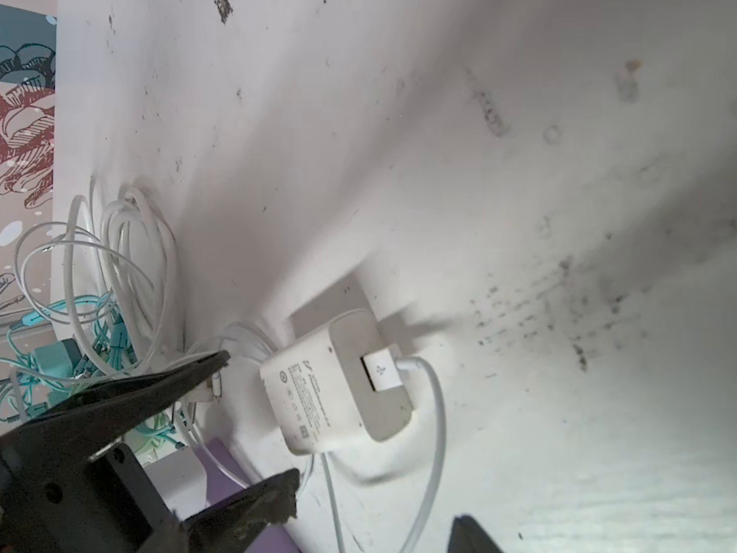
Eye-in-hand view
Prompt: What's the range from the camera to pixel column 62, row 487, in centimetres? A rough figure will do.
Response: 15 centimetres

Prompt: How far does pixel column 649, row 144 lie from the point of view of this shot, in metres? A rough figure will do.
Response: 0.10 metres

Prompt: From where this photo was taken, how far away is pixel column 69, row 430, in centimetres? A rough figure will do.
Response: 14 centimetres

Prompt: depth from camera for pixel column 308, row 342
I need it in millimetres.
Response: 159 millimetres

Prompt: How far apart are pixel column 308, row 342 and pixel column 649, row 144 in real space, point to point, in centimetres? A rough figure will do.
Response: 11 centimetres

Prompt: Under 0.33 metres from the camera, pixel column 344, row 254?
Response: Yes

